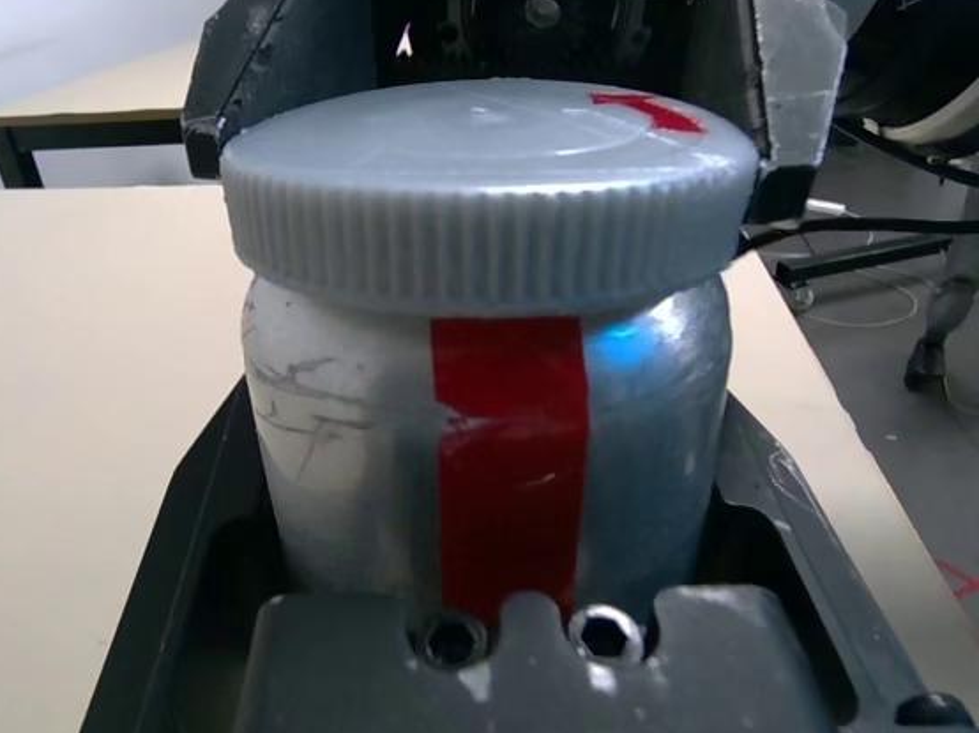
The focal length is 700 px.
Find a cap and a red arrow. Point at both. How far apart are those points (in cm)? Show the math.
Cap: at (462, 196), depth ≈ 5.7 cm
Red arrow: at (670, 120), depth ≈ 7.4 cm
Offset in the image plane ≈ 2.6 cm
Depth offset = 7.4 - 5.7 = 1.7 cm
Total distance = sqrt(offset in the image plane^2 + depth offset^2) = sqrt(2.6^2 + 1.7^2) = 3.1 cm
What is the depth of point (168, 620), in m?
0.07
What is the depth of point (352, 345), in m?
0.07
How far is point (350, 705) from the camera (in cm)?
5.5
